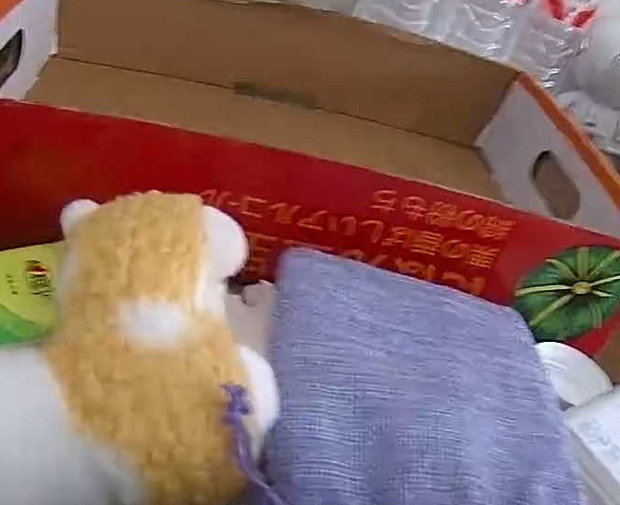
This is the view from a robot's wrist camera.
pixel of the purple pouch = <408, 422>
the point at <268, 56> distance from the point at <379, 492> (inches) = 13.6
larger camera distance the point at <502, 302> or the point at <613, 52> = point at <613, 52>
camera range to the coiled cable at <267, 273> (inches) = No coiled cable visible
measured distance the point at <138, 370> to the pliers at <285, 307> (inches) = Not in the image
